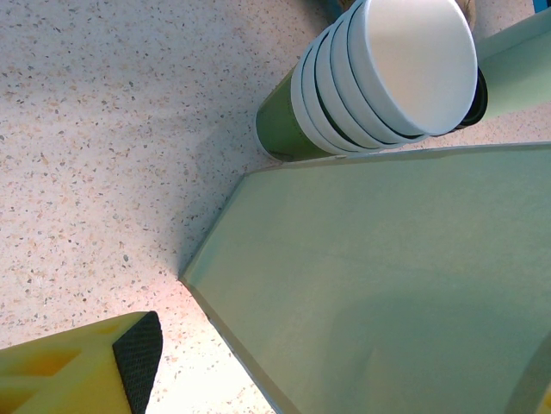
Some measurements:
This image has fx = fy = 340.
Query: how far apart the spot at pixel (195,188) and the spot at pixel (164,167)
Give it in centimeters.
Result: 3.0 cm.
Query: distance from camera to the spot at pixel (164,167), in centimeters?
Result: 28.2 cm.
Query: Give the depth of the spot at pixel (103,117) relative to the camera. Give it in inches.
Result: 10.4 in.
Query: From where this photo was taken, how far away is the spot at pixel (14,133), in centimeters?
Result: 23.7 cm.
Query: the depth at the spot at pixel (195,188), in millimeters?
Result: 293 mm.
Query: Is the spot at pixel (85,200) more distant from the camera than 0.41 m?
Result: No.
